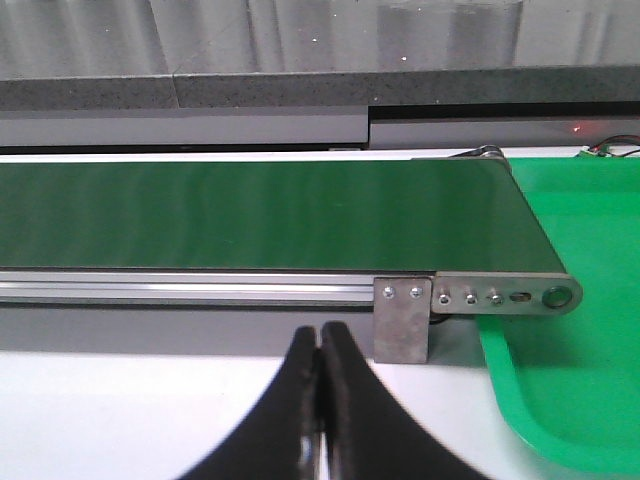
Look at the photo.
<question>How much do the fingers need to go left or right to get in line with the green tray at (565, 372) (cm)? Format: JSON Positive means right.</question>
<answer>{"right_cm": 14.6}</answer>
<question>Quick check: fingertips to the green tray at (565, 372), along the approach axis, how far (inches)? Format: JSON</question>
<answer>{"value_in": 6.0}</answer>
